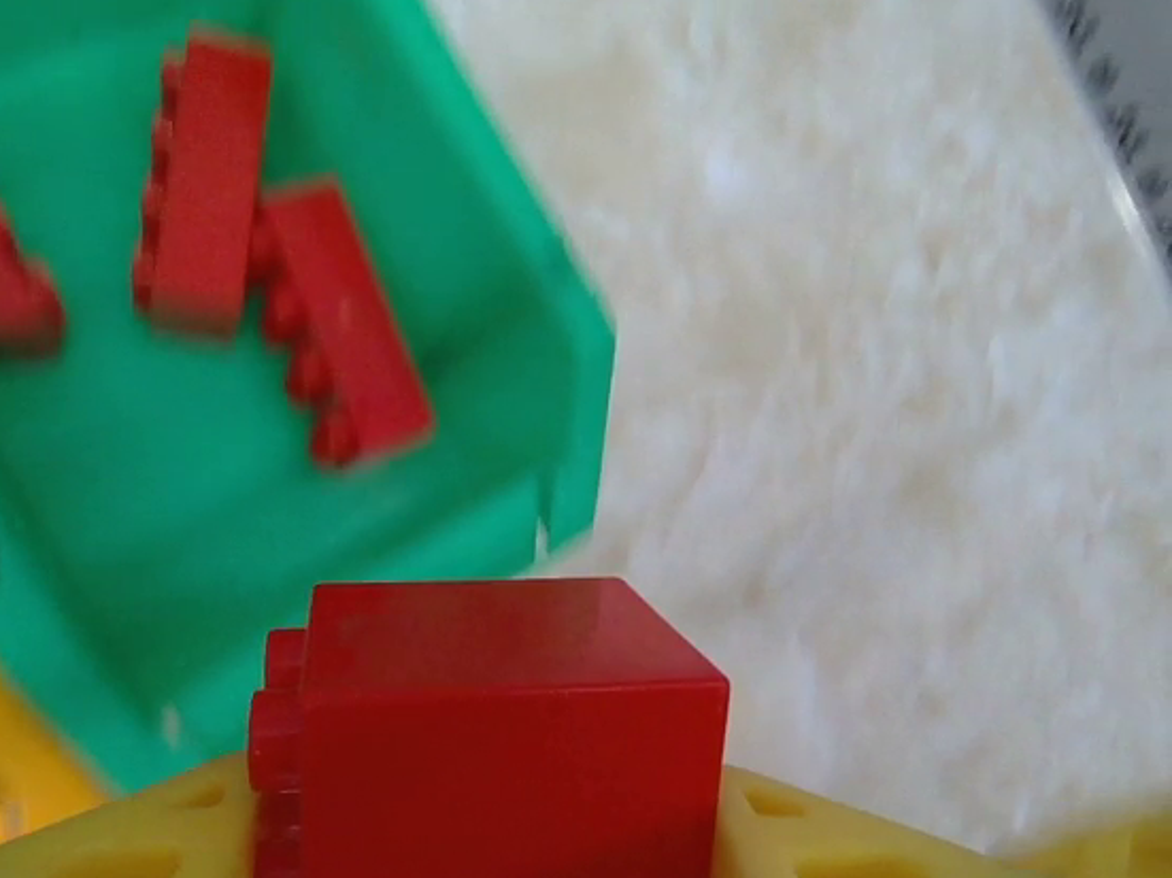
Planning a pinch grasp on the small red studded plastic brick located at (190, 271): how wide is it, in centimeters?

2.4 cm

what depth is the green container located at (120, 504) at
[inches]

7.7 in

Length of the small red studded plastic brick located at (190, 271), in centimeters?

6.5 cm

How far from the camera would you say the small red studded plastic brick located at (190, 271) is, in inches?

7.0 in

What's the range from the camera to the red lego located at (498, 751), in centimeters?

7.1 cm

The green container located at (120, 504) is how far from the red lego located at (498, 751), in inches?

6.0 in

